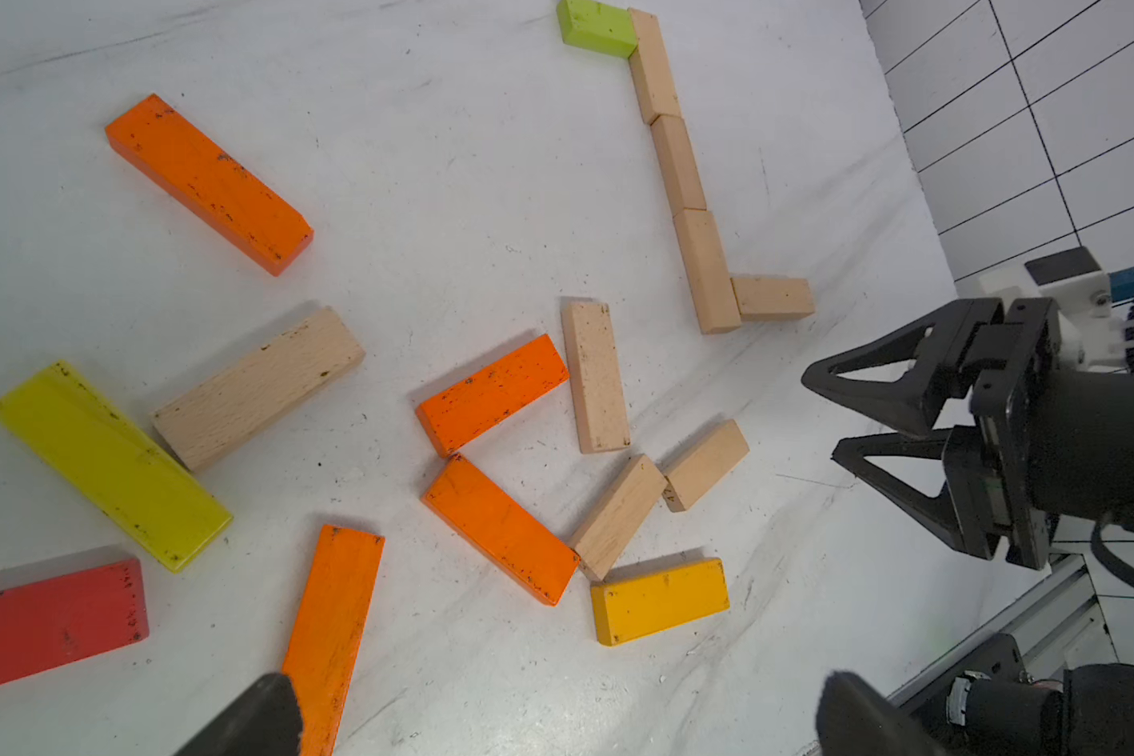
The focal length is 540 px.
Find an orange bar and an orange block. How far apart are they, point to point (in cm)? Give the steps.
Orange bar: pixel (468, 501), depth: about 27.8 cm
Orange block: pixel (153, 138), depth: about 24.8 cm
Difference in the image plane: about 21.6 cm
Depth difference = 27.8 - 24.8 = 3.0 cm
Straight-line distance = sqrt(difference in the image plane^2 + depth difference^2) = sqrt(21.6^2 + 3.0^2) = 21.8 cm
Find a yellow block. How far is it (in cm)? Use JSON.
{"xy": [57, 414], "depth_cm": 21.0}
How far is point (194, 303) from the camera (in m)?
0.253
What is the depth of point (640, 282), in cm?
38.6
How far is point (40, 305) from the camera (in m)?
0.227
